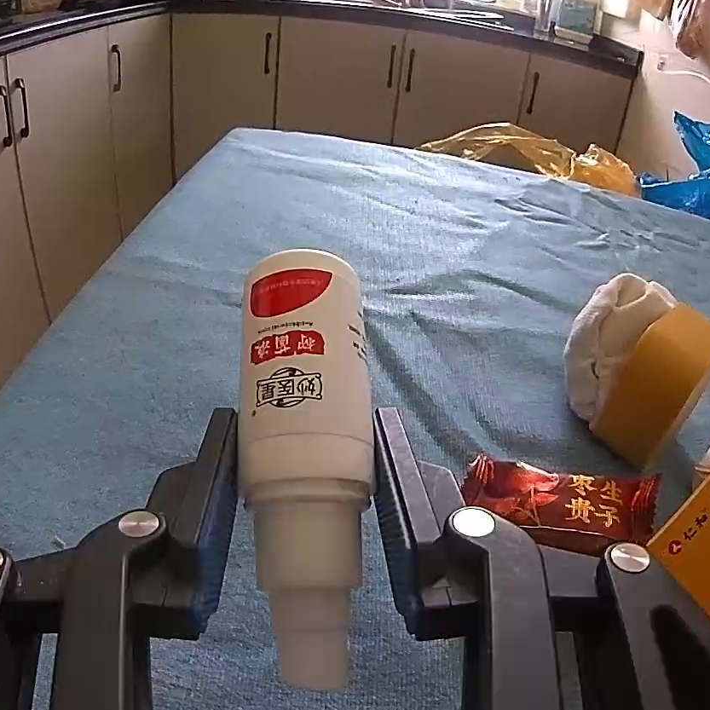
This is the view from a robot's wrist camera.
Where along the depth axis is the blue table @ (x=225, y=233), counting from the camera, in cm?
It's roughly 32.6 cm from the lens.
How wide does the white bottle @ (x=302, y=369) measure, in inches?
Probably around 1.1 in.
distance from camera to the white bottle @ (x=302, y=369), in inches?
4.2 in or so.
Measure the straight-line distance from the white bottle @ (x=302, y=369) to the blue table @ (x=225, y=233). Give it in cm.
Close to 23.0 cm.
